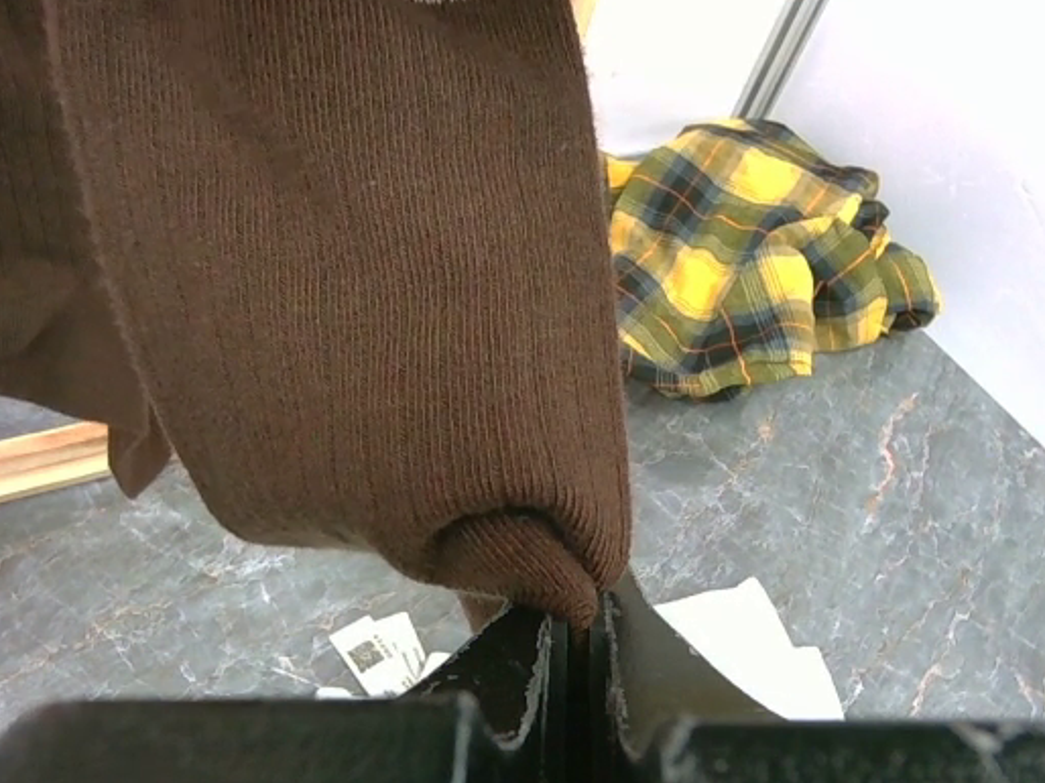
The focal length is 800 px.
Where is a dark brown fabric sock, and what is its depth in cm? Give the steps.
Location: (342, 182)
Opposite edges: (122, 322), (610, 283)
Apparent size = sqrt((610 - 122)**2 + (322 - 283)**2) = 490 px
Actual size ~ 6.2 cm
Distance from the camera = focal length * actual size / apparent size = 800 * 6.2 / 490 = 10.1 cm
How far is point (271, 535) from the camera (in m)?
0.12
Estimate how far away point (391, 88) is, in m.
0.09
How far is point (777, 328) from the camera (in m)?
0.59
